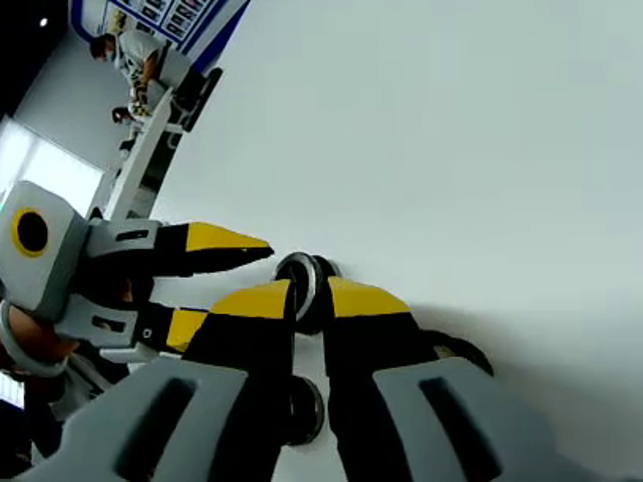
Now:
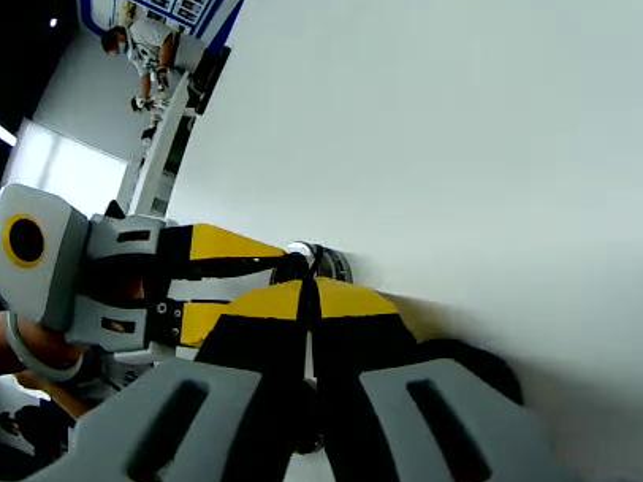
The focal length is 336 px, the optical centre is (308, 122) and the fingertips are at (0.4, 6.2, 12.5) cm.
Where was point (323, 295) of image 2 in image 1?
[335, 294]
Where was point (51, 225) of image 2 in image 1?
[55, 222]
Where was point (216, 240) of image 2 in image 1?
[212, 236]
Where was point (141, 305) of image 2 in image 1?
[131, 307]
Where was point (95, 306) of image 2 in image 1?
[87, 304]
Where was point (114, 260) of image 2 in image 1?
[112, 258]
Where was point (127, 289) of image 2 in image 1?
[117, 291]
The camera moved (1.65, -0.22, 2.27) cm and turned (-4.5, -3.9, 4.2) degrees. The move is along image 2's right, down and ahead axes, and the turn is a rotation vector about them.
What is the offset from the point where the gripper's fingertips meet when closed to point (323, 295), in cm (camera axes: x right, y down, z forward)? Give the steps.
Match in image 1: (335, 294)
Lens distortion: significant, but it mostly cancels in the depth
Corrected for the turn = (335, 294) rotated by (4.5, 3.9, -4.2) degrees = (368, 260)
Disparity in x = 368 - 323 = 45 px
Pixels from centre = 368 - 308 = 60 px
Depth = (focal length * move right - pixels from centre * move ahead) / disparity = (336 * 1.65 - 60 * 2.27) / 45 = (554.4 - 136.2) / 45 = 418.2 / 45 = 9.3 cm
Right of the camera ~ 0.4 cm
Down from the camera ~ 5.3 cm
From the fingertips = (right, down, depth) - fingertips = (0.4, 5.3, 9.3) - (0.4, 6.2, 12.5) = (0.0, -0.9, -3.2) cm
Is that point where the fingertips would close? maybe
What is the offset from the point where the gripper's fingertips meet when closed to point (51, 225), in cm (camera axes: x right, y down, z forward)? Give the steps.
Match in image 1: (55, 222)
Lens distortion: too large to triangulate
Depth by eye ~ 13.4 cm
Right of the camera ~ -13.8 cm
Down from the camera ~ 5.5 cm
From the fingertips = (right, down, depth) - fingertips = (-13.8, 5.5, 13.4) - (0.4, 6.2, 12.5) = (-14.2, -0.7, 0.9) cm
Is that point where the fingertips would close? no
